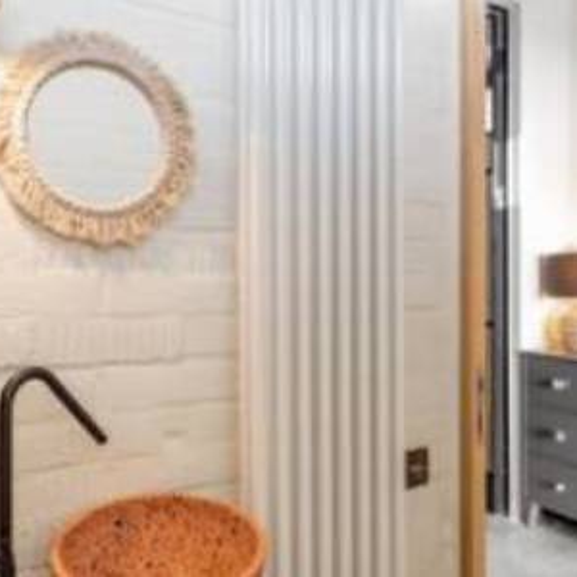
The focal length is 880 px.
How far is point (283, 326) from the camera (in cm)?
173.2
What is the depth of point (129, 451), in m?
1.63
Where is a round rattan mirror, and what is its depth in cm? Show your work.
Location: (79, 202)
Endpoints: (35, 45), (143, 237)
Span in pixels = √((143 − 35)² + (237 − 45)²) = 220 px
Physical span ≈ 39.3 cm
Depth = focal length × physical span / span in pixels = 880 × 39.3 / 220 = 157.2 cm
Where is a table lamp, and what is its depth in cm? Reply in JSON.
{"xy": [576, 299], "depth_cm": 382.2}
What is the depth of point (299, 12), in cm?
174.2
